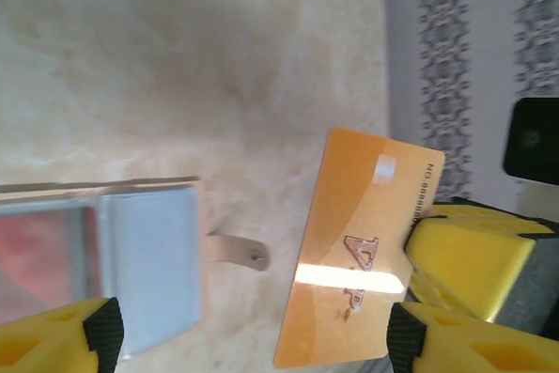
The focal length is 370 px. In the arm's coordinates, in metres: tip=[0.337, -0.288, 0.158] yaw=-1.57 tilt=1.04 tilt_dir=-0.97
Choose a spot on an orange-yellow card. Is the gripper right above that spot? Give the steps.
Orange-yellow card: pixel (376, 182)
Going straight down, the gripper lands at: (24, 263)
Error right in the image ≈ 0.048 m
Error up in the image ≈ 0.036 m
Image right, in the arm's axes = (cos(yaw), sin(yaw)) = (cos(-1.57), sin(-1.57)) = (0.001, -1.000)
Image up, in the arm's axes = (-sin(yaw), cos(yaw)) = (1.000, 0.001)
Move = error right × image right + error up × image up = 0.048 × (0.001, -1.000) + 0.036 × (1.000, 0.001) = (0.036, -0.048) m
New position = tip + move = (0.337, -0.288) + (0.036, -0.048) = (0.373, -0.336) m
Length of the move = √(0.036² + (-0.048)²) = 0.060 m
Lined up (within 0.02 m)? 0.060 ≥ 0.02, so no
